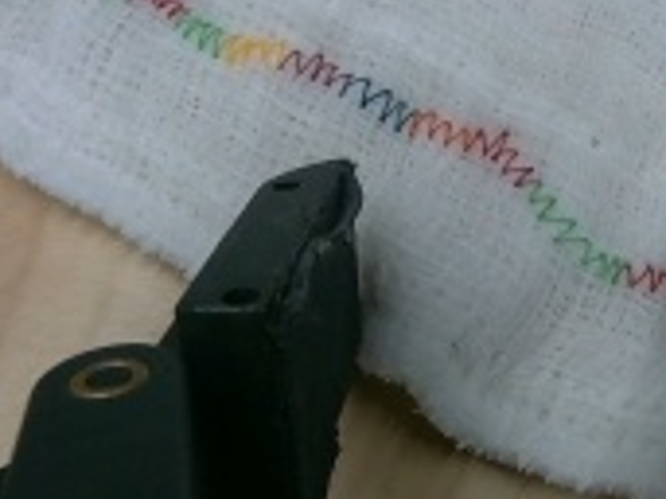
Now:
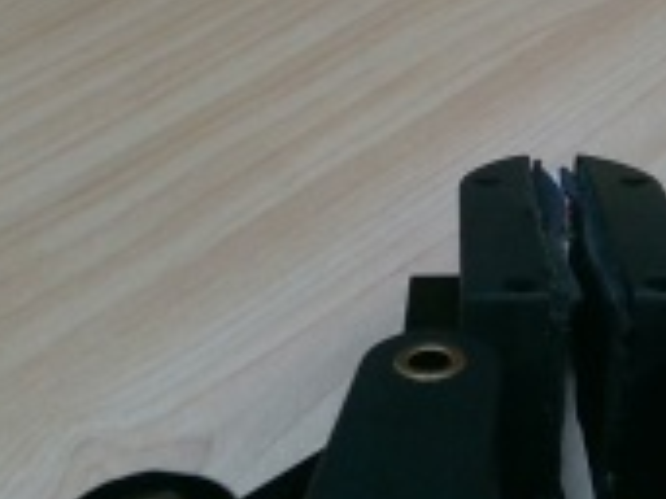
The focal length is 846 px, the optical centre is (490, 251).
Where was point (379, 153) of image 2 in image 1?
out of view
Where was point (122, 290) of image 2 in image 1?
out of view
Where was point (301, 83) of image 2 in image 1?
out of view
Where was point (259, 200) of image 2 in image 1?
out of view
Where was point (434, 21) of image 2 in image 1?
out of view
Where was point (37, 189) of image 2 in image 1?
out of view
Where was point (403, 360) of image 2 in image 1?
on the gripper
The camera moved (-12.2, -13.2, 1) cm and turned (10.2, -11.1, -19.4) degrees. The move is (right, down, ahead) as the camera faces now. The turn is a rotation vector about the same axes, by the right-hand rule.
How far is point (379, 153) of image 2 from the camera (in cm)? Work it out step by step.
Same point in image 1: out of view, so can't triangulate
Estimated depth ≈ 21.0 cm
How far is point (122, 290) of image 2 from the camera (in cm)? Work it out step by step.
Same point in image 1: out of view, so can't triangulate
Estimated depth ≈ 19.1 cm
